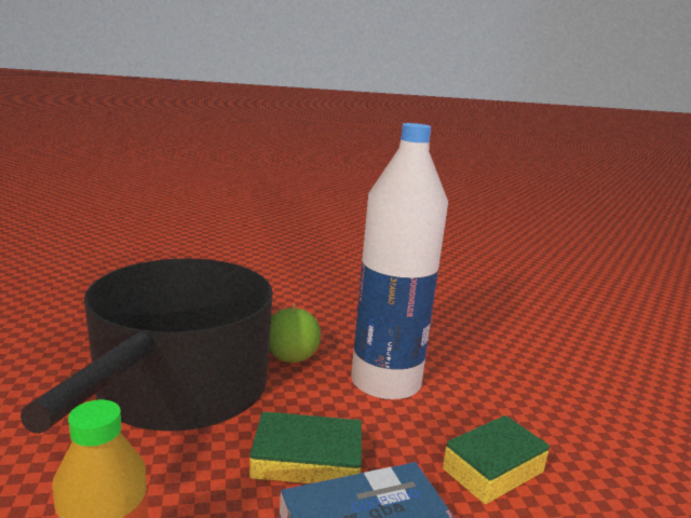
The depth of point (x=301, y=397) is 66.7 cm.
The sponge @ (x=495, y=458) appears at a camera distance of 54.3 cm.
For the pot @ (x=172, y=362) versus the bottle @ (x=99, y=467), the deeper object is the pot.
The distance from the camera to point (x=530, y=417) is 66.7 cm.
In the depth comparison of point (x=224, y=389) and point (x=547, y=363), the closer one is point (x=224, y=389).
The depth of point (x=281, y=509) is 48.3 cm.
Comparing point (x=168, y=311) with point (x=218, y=244), the nearer to the camera is point (x=168, y=311).
The distance of the pot @ (x=172, y=362) from the sponge @ (x=495, y=458) is about 32.2 cm.
